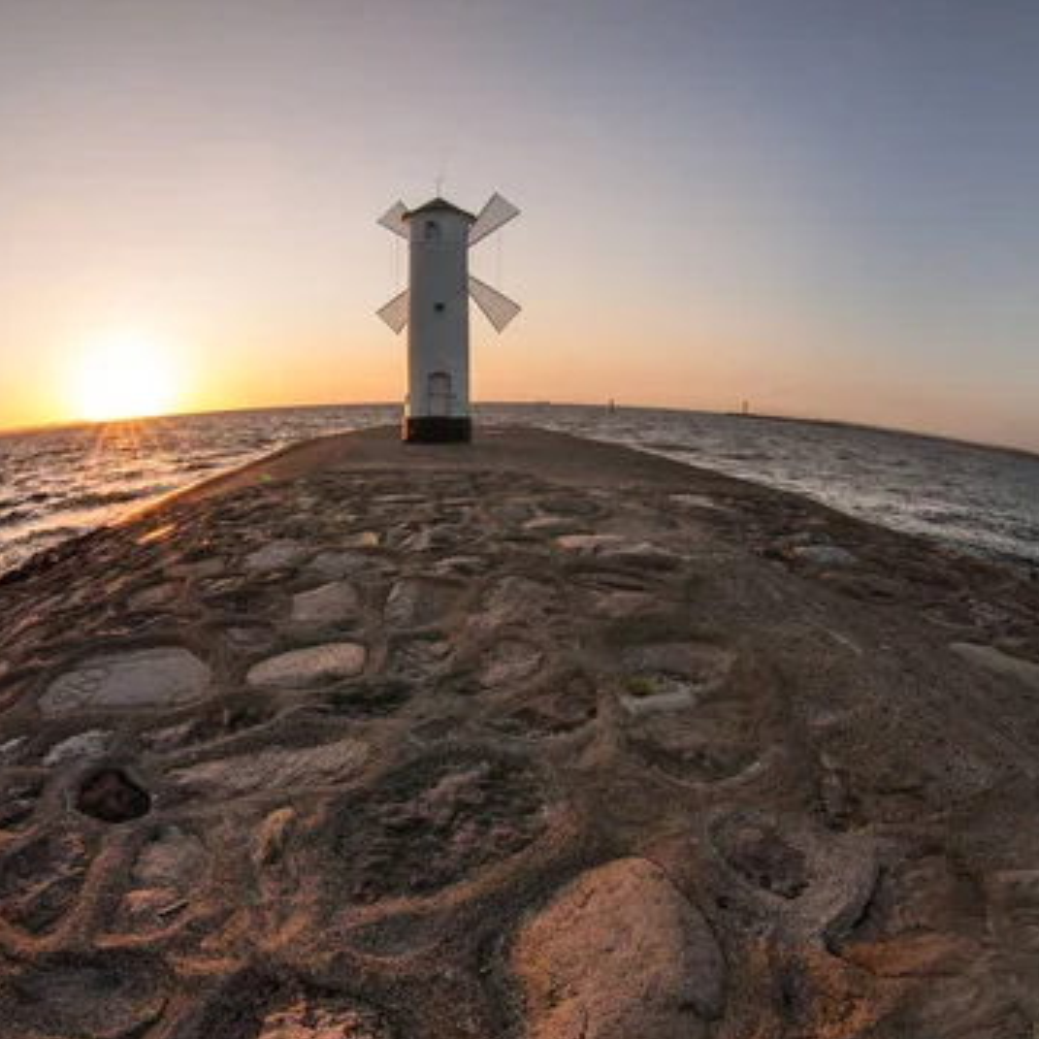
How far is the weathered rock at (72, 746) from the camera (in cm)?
400.2
